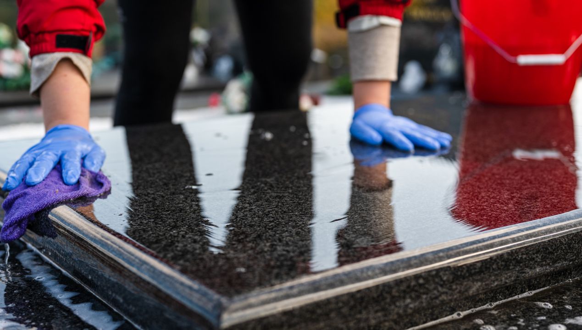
Determine the distance from the blue latex glove at (395, 130) to the beige sleeve cuff at (49, 65). Tell me briefly.
Somewhere around 0.6 m.

what length is the beige sleeve cuff at (49, 65)
Tell me briefly.
Somewhere around 0.1 m.

